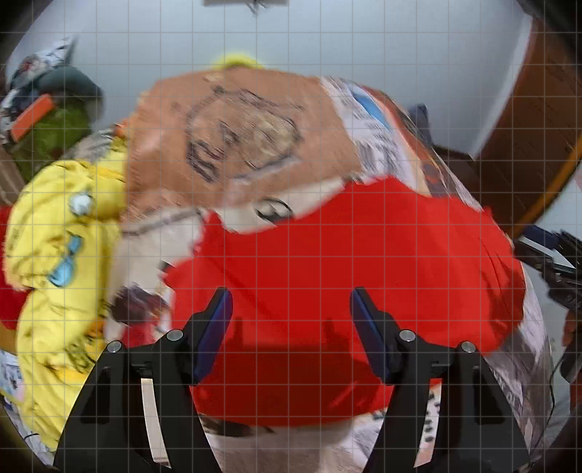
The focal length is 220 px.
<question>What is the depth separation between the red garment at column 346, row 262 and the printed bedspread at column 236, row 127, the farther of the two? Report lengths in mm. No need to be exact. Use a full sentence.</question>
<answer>Relative to the camera, the printed bedspread at column 236, row 127 is deeper than the red garment at column 346, row 262 by 122 mm.</answer>
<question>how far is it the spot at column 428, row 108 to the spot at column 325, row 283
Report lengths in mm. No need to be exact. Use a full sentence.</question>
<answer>As the crow flies, the spot at column 428, row 108 to the spot at column 325, row 283 is 1686 mm.</answer>
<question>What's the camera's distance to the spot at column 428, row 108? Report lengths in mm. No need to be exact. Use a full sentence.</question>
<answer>The spot at column 428, row 108 appears at a camera distance of 1206 mm.</answer>
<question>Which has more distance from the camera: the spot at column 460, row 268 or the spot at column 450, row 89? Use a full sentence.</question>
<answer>Comparing the spot at column 450, row 89 with the spot at column 460, row 268, the object at greater depth is the spot at column 450, row 89.</answer>
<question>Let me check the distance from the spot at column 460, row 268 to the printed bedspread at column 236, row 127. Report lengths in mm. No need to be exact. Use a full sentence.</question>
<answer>The distance separating the spot at column 460, row 268 and the printed bedspread at column 236, row 127 is roughly 398 mm.</answer>
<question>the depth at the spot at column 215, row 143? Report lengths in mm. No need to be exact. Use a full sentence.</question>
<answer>The spot at column 215, row 143 is at a depth of 337 mm.</answer>
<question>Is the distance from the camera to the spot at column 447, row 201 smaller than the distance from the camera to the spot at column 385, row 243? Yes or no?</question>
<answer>no</answer>
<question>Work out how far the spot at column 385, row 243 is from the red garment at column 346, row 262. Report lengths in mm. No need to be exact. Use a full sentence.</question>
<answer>The segment joining the spot at column 385, row 243 and the red garment at column 346, row 262 has a length of 51 mm.</answer>
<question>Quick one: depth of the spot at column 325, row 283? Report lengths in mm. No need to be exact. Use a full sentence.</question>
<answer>Looking through the camera, the spot at column 325, row 283 is about 216 mm away.</answer>
